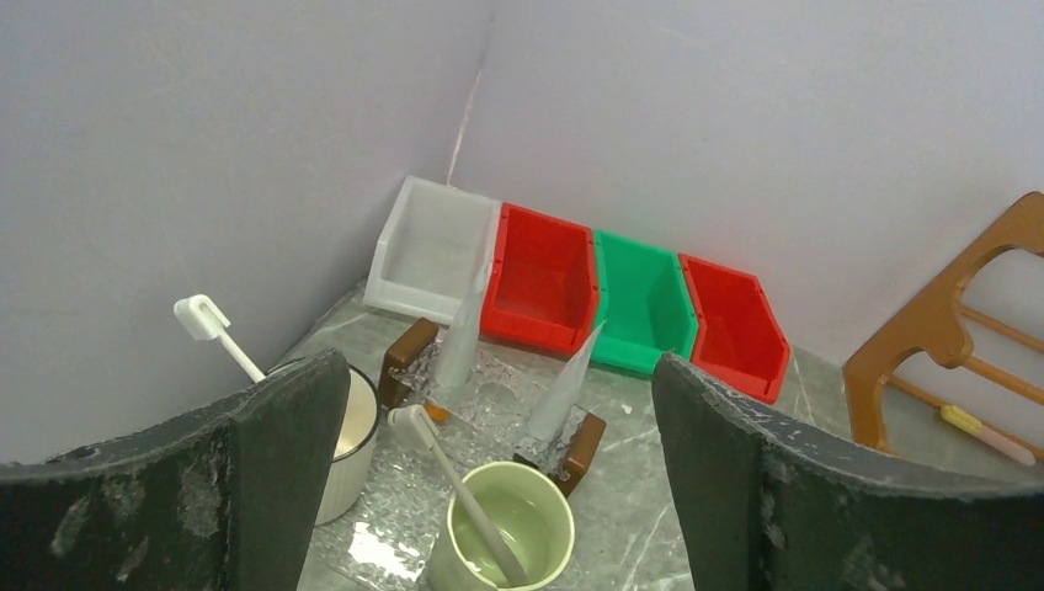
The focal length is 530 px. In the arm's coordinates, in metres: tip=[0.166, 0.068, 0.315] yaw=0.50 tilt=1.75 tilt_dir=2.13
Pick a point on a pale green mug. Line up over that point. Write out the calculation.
Pale green mug: pixel (520, 498)
Spot straight below the gripper: below the picture
Error right in the picture ≈ 0.086 m
Error up in the picture ≈ 0.102 m
Picture right, in the arm's axes = (cos(yaw), sin(yaw)) = (cos(0.50), sin(0.50)) = (0.878, 0.479)
Picture up, in the arm's axes = (-sin(yaw), cos(yaw)) = (-0.479, 0.878)
Move = error right · picture right + error up · picture up = 0.086 · (0.878, 0.479) + 0.102 · (-0.479, 0.878) = (0.027, 0.131) m
Target = tip + move = (0.166, 0.068) + (0.027, 0.131) = (0.193, 0.199) m
Distance to move = √(0.027² + 0.131²) = 0.134 m
Lined up before the move (within 0.02 m)? 0.134 ≥ 0.02, so no
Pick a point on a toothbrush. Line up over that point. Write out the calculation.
Toothbrush: pixel (411, 424)
Spot straight below the gripper: below the picture
Error right in the picture ≈ -0.008 m
Error up in the picture ≈ 0.092 m
Picture right, in the arm's axes = (cos(yaw), sin(yaw)) = (cos(0.50), sin(0.50)) = (0.878, 0.479)
Picture up, in the arm's axes = (-sin(yaw), cos(yaw)) = (-0.479, 0.878)
Move = error right · picture right + error up · picture up = -0.008 · (0.878, 0.479) + 0.092 · (-0.479, 0.878) = (-0.051, 0.077) m
Target = tip + move = (0.166, 0.068) + (-0.051, 0.077) = (0.115, 0.145) m
Distance to move = √((-0.051)² + 0.077²) = 0.092 m
Lined up before the move (within 0.02 m)? 0.092 ≥ 0.02, so no
